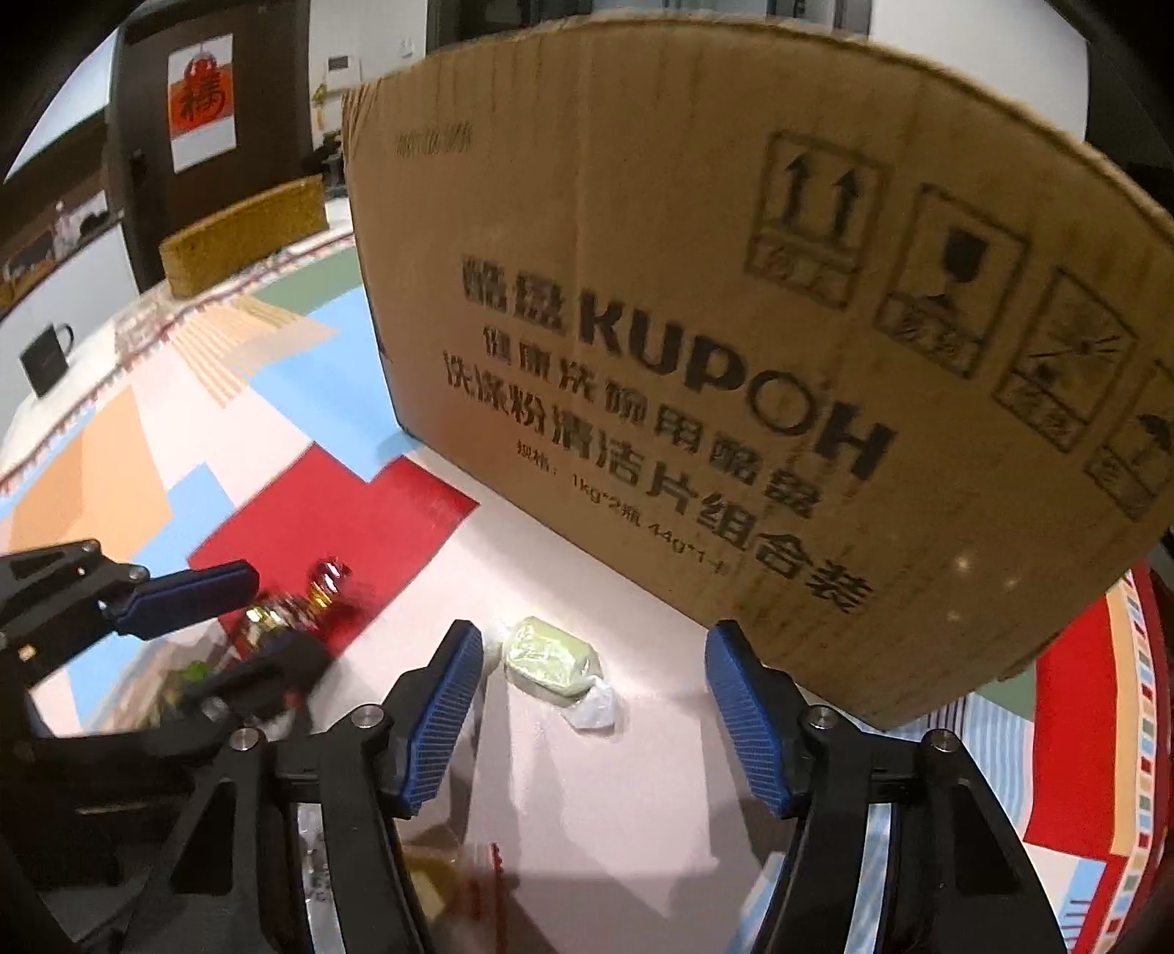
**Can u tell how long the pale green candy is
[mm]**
It's about 27 millimetres long.

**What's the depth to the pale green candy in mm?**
Looks like 124 millimetres.

